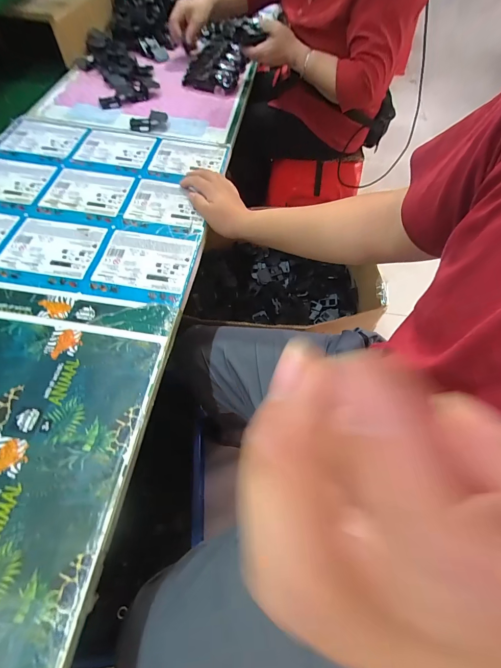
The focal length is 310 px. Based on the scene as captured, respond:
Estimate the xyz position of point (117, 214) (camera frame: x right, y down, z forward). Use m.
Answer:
(-0.231, -0.205, 0.555)

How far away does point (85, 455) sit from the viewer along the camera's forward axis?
33.2 centimetres

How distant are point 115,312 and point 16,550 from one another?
28.3cm

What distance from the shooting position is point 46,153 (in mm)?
667

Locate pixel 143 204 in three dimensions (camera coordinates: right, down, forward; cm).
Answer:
(-18.9, -22.5, 56.6)

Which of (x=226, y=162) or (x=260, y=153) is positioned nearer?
(x=226, y=162)

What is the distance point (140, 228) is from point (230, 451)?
750mm

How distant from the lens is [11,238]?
514 millimetres

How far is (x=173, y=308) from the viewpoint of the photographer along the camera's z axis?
0.44 meters

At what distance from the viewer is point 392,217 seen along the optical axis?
0.45 metres

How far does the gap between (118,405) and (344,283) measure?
2.388 feet

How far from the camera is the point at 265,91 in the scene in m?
1.07

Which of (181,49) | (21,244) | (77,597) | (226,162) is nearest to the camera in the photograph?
(77,597)

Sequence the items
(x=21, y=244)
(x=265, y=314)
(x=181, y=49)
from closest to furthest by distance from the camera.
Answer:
(x=21, y=244), (x=265, y=314), (x=181, y=49)

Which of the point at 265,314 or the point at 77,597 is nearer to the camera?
the point at 77,597

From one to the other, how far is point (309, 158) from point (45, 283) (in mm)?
917

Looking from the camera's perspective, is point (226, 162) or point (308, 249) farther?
point (226, 162)

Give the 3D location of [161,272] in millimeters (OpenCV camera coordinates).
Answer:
(-135, -91, 480)

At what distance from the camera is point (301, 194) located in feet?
3.81

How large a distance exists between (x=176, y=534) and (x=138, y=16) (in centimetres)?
158.4

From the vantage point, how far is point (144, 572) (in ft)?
2.16

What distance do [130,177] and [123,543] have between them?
77.0cm

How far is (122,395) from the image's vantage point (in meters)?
0.37
